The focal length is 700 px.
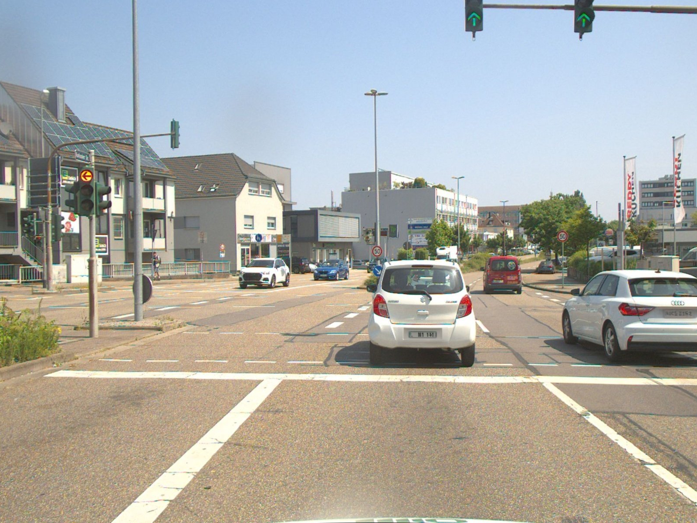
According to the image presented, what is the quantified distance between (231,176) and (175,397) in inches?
2703

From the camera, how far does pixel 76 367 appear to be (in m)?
10.4

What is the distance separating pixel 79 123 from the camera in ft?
174

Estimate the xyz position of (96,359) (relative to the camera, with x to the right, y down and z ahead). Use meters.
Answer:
(-3.95, 1.47, 11.21)

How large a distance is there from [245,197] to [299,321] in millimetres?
57097

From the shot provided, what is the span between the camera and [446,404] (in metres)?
7.64

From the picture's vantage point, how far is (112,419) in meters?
6.95

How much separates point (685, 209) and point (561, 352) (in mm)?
25230

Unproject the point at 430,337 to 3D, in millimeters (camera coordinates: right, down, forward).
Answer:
(1168, 1034, 9972)

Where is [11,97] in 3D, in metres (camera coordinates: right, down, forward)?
(-23.06, -10.69, 48.91)

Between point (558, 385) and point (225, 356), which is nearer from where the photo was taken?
point (558, 385)

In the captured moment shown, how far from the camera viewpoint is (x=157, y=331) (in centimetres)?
1509

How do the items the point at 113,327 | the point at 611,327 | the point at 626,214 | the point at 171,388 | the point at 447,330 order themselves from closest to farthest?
the point at 171,388 < the point at 447,330 < the point at 611,327 < the point at 113,327 < the point at 626,214

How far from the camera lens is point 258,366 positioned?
10387 millimetres

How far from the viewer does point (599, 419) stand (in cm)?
683

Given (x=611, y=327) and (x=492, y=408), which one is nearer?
(x=492, y=408)

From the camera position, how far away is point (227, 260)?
72.7m

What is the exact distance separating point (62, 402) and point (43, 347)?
295 centimetres

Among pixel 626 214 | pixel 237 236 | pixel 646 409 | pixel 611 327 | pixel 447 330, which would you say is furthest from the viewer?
pixel 237 236

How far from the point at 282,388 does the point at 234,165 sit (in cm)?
6943

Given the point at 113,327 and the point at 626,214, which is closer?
the point at 113,327

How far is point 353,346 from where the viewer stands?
12.8 meters

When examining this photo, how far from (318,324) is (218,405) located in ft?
31.7
